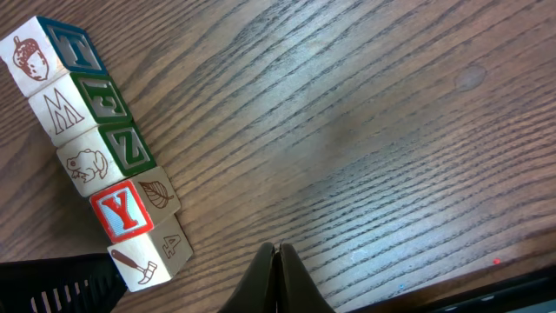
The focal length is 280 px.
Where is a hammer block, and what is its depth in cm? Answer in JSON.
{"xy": [151, 256], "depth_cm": 15.3}
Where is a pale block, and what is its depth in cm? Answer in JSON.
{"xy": [47, 49], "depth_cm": 14.0}
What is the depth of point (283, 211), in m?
0.168
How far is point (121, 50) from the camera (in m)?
0.165
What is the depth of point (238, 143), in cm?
16.5
